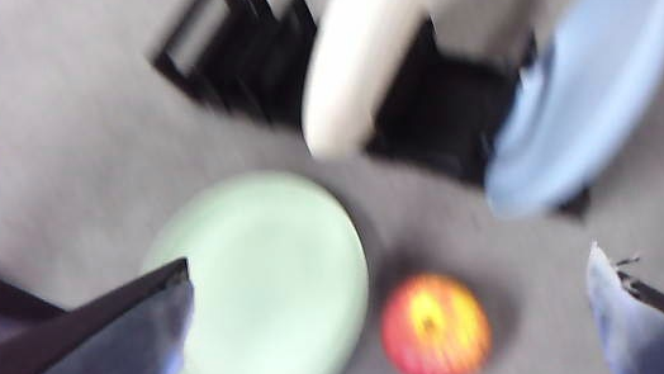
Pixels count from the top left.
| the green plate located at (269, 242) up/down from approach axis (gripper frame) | down by 17 cm |
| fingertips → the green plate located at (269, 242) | 38 cm |
